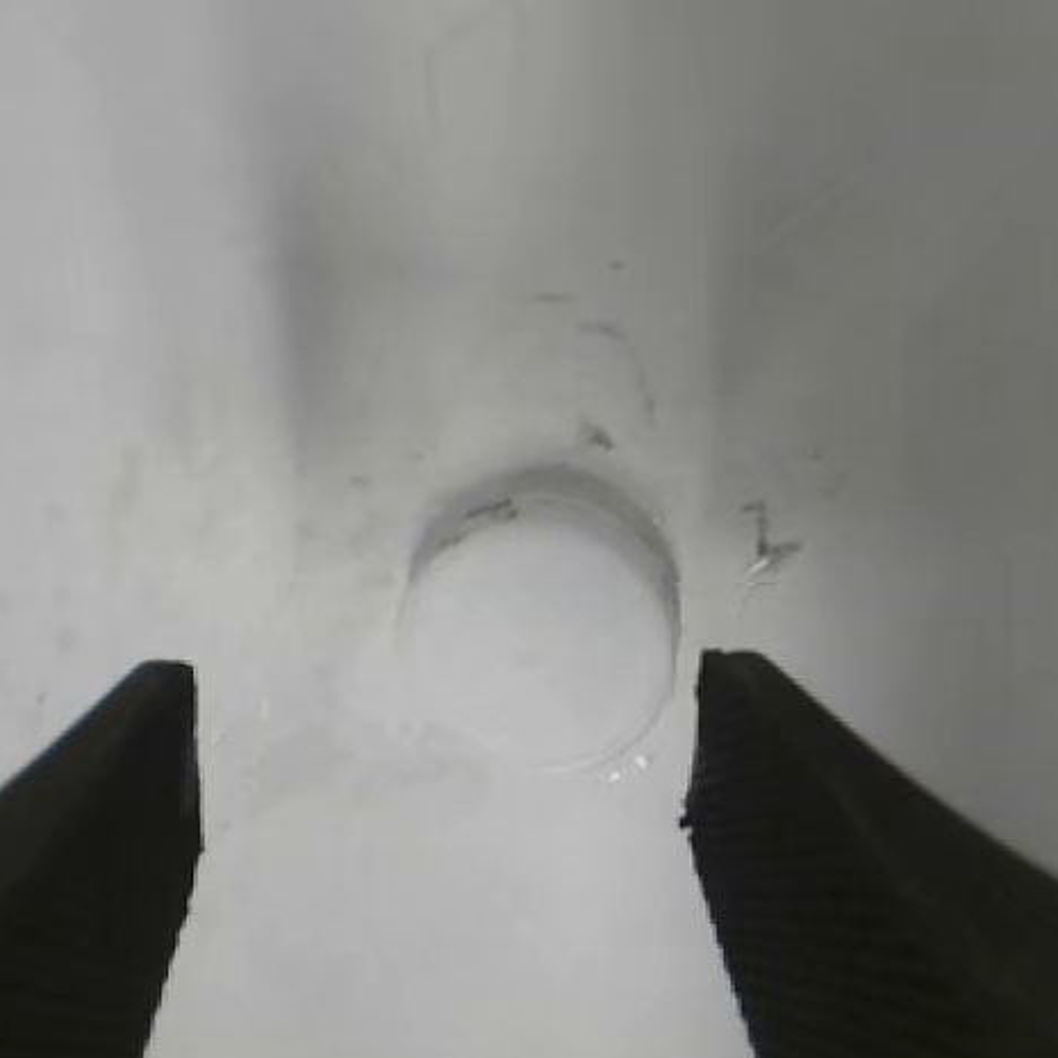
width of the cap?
about 1.5 inches
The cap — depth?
about 6.0 inches
